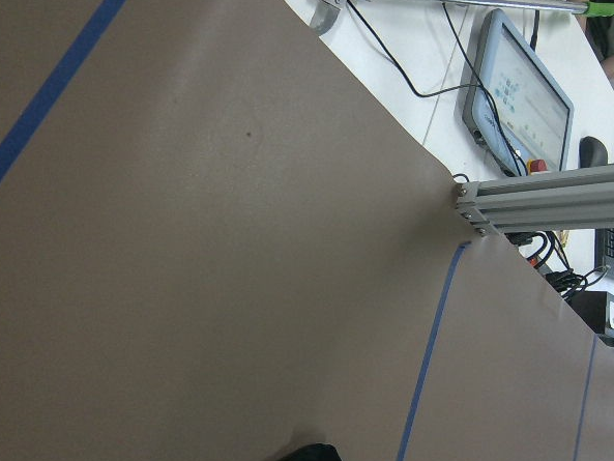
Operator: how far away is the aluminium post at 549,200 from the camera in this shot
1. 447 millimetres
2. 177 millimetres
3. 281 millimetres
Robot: 1
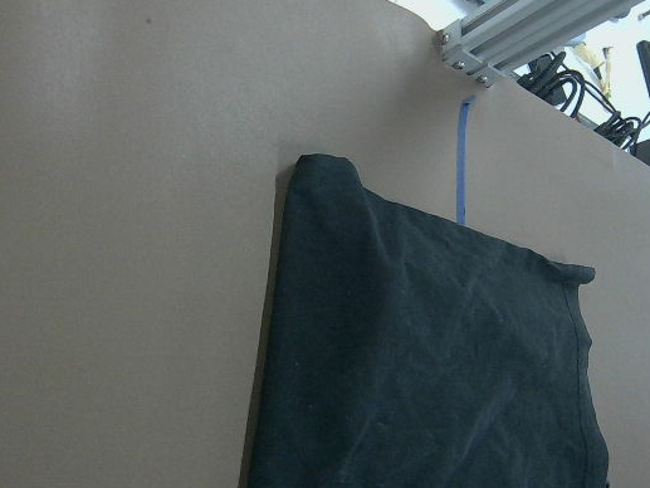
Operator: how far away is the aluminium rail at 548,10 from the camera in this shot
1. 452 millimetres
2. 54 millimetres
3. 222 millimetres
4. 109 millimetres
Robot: 1
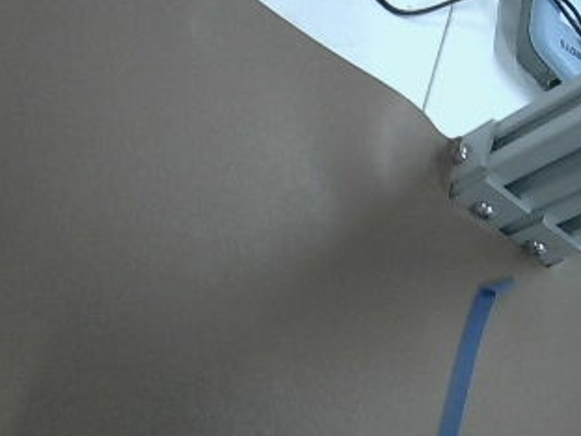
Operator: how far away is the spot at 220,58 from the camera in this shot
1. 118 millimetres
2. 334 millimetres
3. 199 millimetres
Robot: 2
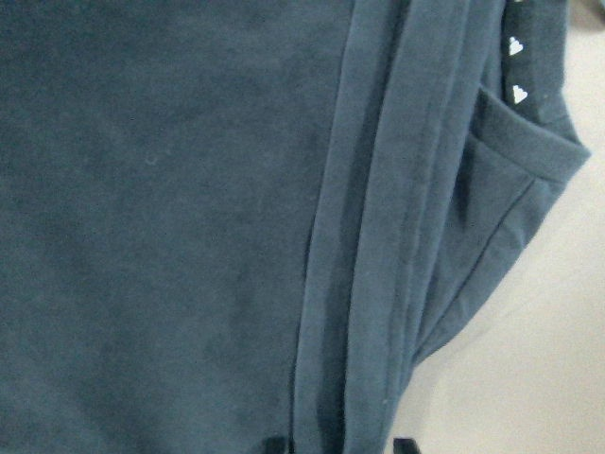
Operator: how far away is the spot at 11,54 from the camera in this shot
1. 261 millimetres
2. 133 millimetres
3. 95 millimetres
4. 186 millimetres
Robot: 2
